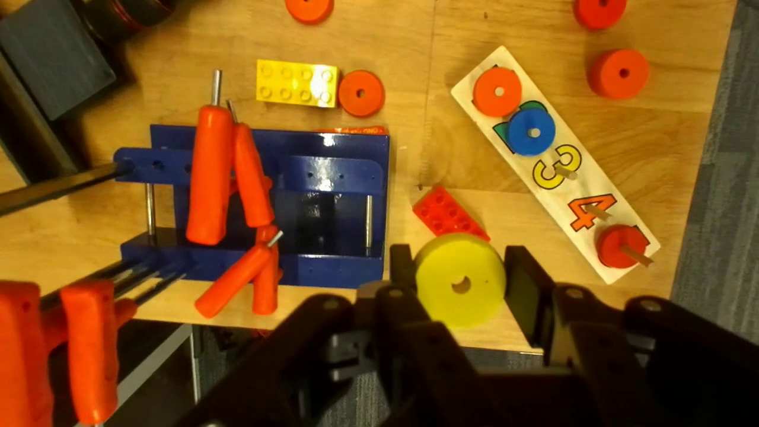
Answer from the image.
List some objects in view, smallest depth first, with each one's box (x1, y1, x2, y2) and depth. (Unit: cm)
1. red-handled screwdriver: [227, 100, 275, 228]; 25.0 cm
2. blue metal rack: [114, 125, 390, 288]; 29.7 cm
3. orange ring: [473, 67, 522, 117]; 33.1 cm
4. orange ring: [588, 49, 650, 99]; 33.3 cm
5. dark gray block: [0, 0, 116, 120]; 33.5 cm
6. blue ring: [508, 109, 556, 157]; 34.0 cm
7. yellow toy brick: [256, 60, 338, 107]; 34.1 cm
8. orange ring: [338, 70, 385, 117]; 35.5 cm
9. red toy brick: [413, 186, 490, 242]; 35.7 cm
10. wooden number peg board: [451, 46, 661, 283]; 35.8 cm

